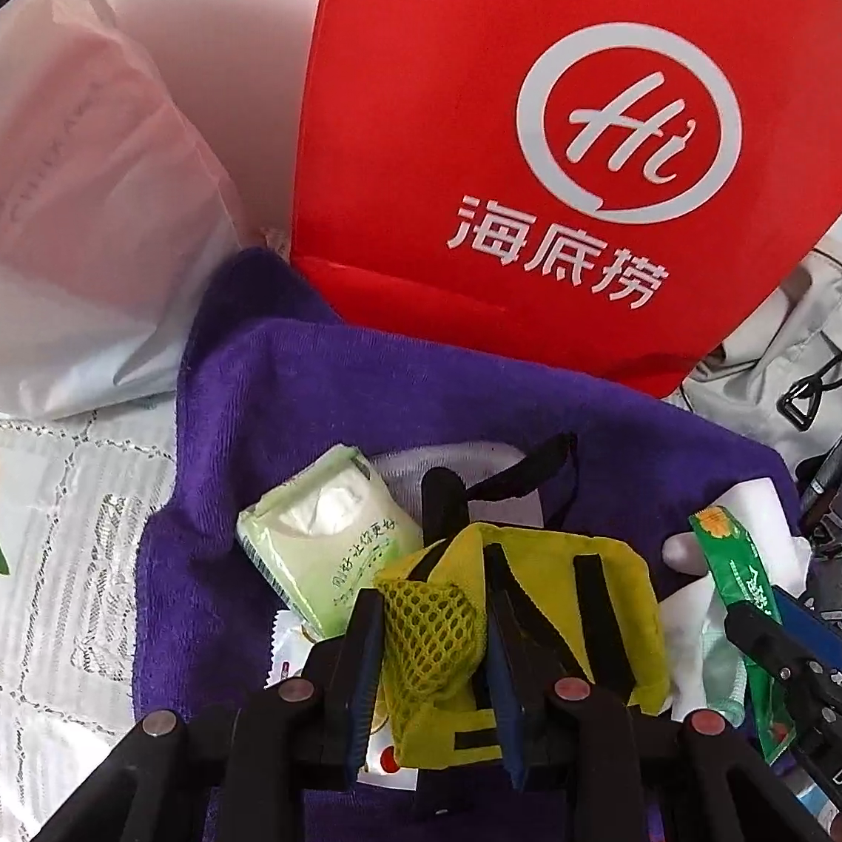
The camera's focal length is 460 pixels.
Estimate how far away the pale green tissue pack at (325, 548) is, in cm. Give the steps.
Physical span ≈ 5.2 cm
Edges: (271, 586), (395, 500)
Span in pixels = √((395 - 271)² + (586 - 500)²) = 151 px
Distance from the camera = focal length × physical span / span in pixels = 460 × 5.2 / 151 = 15.8 cm
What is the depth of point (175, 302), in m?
0.154
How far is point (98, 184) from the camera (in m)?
0.087
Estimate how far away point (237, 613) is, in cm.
13.8
